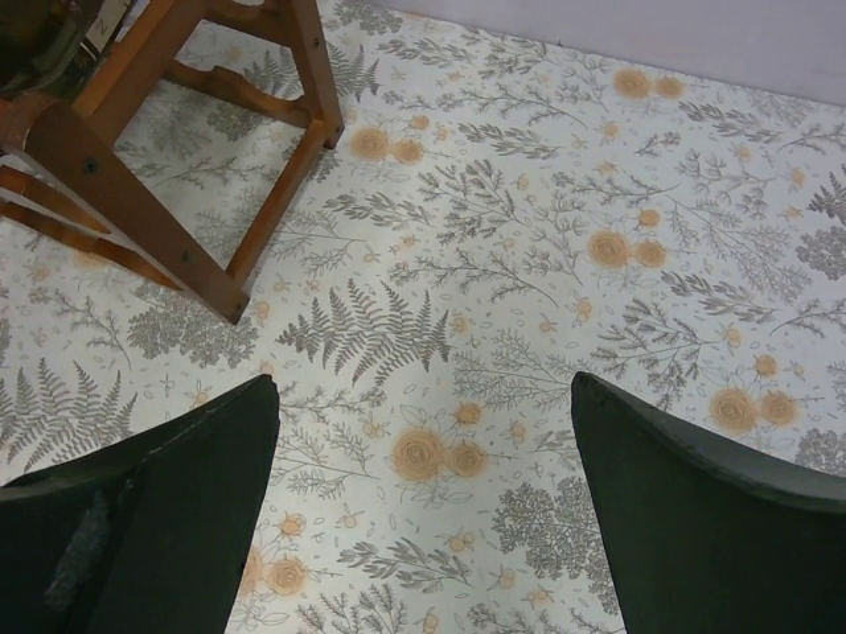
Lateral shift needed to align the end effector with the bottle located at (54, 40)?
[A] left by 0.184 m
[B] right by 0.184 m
A

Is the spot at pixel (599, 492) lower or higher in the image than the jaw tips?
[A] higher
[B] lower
B

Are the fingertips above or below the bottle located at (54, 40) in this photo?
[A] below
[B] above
A

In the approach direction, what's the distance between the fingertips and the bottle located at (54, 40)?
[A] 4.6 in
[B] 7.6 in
B

